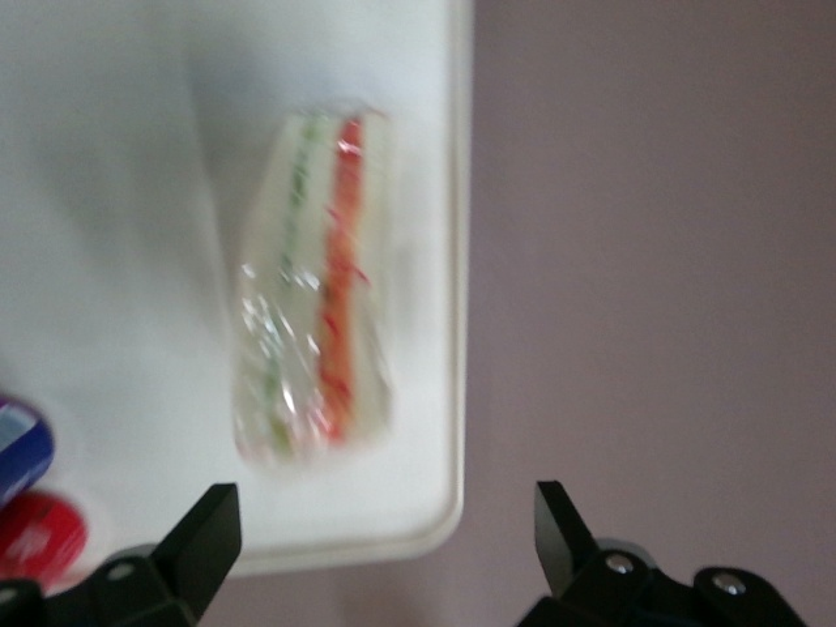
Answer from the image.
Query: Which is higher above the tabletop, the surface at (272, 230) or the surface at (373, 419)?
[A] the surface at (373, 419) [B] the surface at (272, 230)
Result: [A]
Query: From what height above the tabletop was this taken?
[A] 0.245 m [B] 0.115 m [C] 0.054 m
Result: [A]
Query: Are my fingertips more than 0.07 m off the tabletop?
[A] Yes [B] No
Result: [A]
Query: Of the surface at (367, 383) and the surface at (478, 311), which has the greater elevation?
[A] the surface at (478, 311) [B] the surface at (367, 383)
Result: [B]
